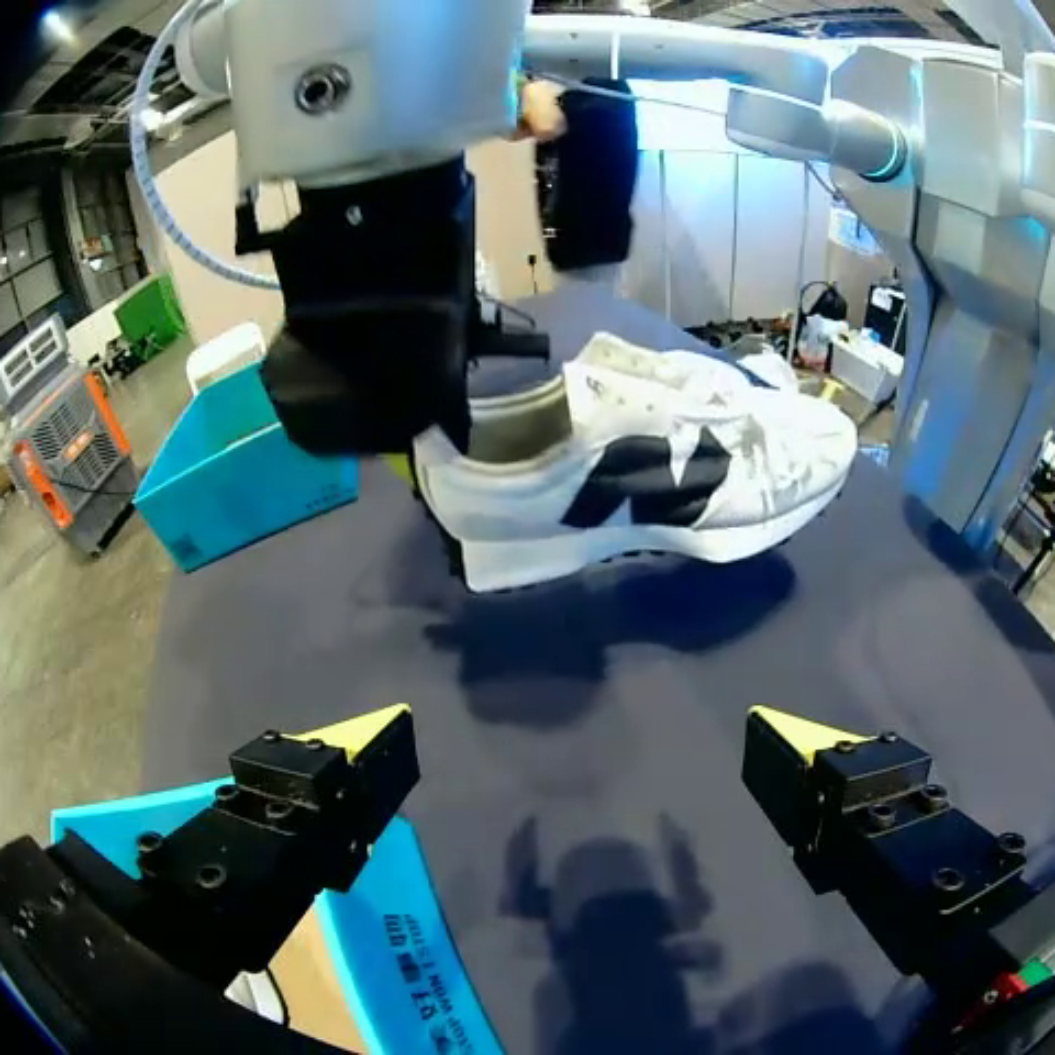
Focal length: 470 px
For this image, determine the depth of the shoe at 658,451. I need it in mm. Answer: ~241 mm
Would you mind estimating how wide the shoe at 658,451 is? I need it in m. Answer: ~0.124 m
